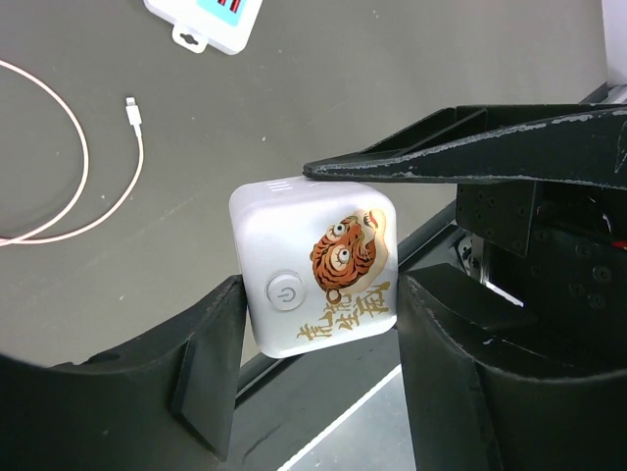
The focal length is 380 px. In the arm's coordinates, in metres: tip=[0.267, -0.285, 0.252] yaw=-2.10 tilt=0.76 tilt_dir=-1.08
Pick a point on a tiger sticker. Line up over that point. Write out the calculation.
Tiger sticker: pixel (349, 257)
Where the gripper would land: (320, 285)
Offset right in the image ~ 0.002 m
Offset up in the image ~ 0.016 m
Image right, in the arm's axes = (cos(yaw), sin(yaw)) = (cos(-2.10), sin(-2.10)) = (-0.505, -0.863)
Image up, in the arm's axes = (-sin(yaw), cos(yaw)) = (0.863, -0.505)
Move = offset right * image right + offset up * image up = 0.002 * (-0.505, -0.863) + 0.016 * (0.863, -0.505) = (0.013, -0.010) m
Target = tip + move = (0.267, -0.285) + (0.013, -0.010) = (0.280, -0.295) m
Distance to move = sqrt(0.013**2 + (-0.010)**2) = 0.016 m
Lined up before moving (within 0.02 m)? 0.016 < 0.02, so yes
